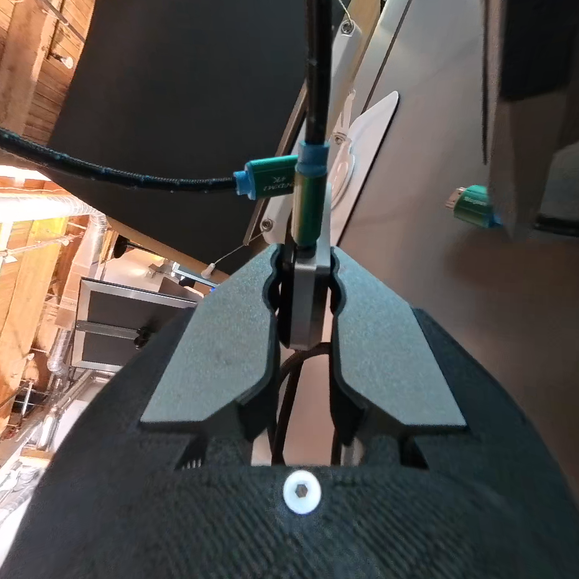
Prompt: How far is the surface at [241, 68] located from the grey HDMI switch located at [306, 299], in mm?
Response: Roughly 306 mm.

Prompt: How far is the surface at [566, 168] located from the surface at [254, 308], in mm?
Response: Roughly 151 mm.

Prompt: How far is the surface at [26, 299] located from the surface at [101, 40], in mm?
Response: Roughly 5857 mm.

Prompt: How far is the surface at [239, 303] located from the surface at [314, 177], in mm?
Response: Roughly 46 mm.

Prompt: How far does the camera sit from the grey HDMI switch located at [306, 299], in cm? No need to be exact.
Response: Roughly 11 cm.

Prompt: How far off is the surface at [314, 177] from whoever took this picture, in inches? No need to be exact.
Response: Roughly 4 in.

